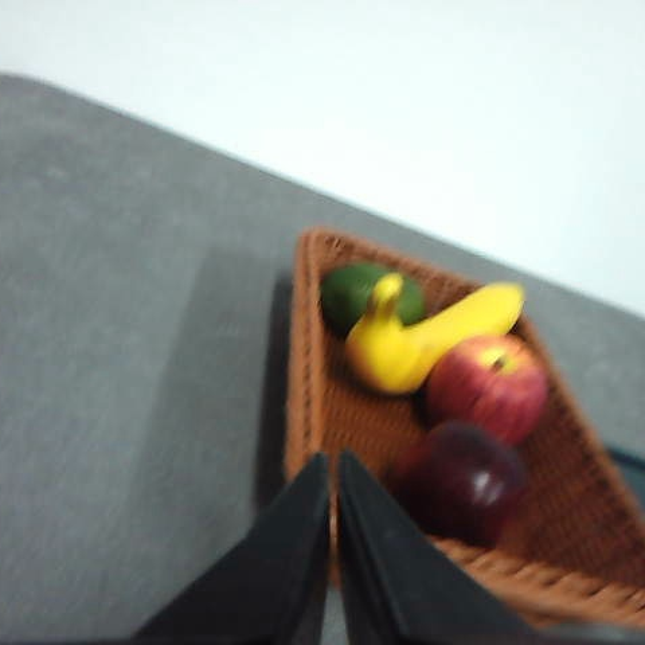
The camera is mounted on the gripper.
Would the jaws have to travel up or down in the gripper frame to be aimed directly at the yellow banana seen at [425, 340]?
Down.
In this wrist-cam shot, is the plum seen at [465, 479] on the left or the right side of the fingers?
Right.
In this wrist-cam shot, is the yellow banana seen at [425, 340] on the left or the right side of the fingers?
Right.
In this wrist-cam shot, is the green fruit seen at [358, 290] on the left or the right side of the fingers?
Right.
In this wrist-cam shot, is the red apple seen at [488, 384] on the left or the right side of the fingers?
Right.
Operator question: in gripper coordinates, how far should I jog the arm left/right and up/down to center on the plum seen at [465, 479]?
6.1 centimetres right, then 9.8 centimetres down.
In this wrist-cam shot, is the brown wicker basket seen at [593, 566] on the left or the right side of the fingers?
Right.
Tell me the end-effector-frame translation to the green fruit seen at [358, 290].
1.6 centimetres right, then 5.6 centimetres down, then 29.8 centimetres forward.
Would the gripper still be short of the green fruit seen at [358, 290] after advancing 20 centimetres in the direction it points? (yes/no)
Yes.
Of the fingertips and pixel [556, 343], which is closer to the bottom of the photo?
The fingertips.
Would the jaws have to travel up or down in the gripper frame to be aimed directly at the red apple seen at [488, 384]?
Down.
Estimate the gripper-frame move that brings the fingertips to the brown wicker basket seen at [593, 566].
13.1 centimetres right, then 15.5 centimetres down, then 14.5 centimetres forward.
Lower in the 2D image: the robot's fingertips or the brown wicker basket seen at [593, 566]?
The brown wicker basket seen at [593, 566].
